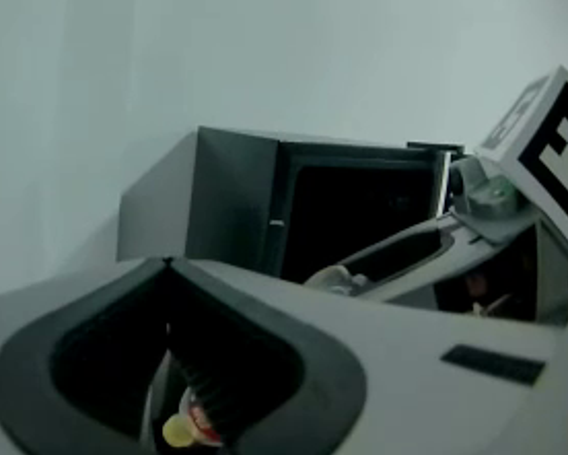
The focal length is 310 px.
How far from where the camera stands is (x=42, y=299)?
69mm

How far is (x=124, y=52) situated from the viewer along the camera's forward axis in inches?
19.36

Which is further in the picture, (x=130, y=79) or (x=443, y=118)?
(x=443, y=118)

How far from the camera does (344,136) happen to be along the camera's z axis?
925 millimetres

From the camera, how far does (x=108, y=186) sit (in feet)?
1.88

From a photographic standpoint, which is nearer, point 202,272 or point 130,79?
point 202,272

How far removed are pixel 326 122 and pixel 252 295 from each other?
0.85 metres

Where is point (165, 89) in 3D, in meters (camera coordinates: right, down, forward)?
(-0.255, -0.303, 0.619)

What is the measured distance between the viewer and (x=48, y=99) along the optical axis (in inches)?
17.39

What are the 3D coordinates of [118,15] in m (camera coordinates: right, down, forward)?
(-0.310, -0.412, 0.455)

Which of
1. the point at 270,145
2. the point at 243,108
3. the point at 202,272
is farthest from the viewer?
the point at 243,108

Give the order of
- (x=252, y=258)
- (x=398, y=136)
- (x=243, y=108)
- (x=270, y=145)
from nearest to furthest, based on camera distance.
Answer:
(x=270, y=145) → (x=252, y=258) → (x=243, y=108) → (x=398, y=136)

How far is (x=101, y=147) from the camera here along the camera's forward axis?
537 mm

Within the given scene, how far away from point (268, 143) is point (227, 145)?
0.495ft

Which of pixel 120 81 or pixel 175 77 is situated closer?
pixel 120 81

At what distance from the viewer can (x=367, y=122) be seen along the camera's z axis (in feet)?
3.13

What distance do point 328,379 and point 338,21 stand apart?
95.3 centimetres

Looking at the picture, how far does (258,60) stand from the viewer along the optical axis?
0.71 metres

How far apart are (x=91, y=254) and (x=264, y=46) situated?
0.65 metres

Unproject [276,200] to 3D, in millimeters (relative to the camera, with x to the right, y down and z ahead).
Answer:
(-9, -35, 441)

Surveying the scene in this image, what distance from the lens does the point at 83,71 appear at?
459mm

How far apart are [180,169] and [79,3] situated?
0.45 m

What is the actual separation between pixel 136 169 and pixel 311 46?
0.57 m
